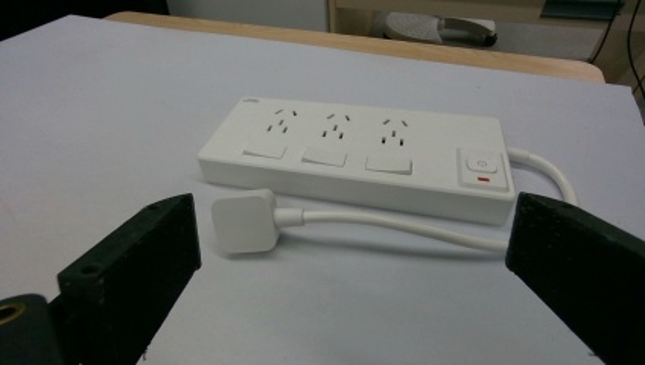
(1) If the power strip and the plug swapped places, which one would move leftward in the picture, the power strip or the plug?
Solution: The power strip.
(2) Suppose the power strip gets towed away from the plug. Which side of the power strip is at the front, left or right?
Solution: Right.
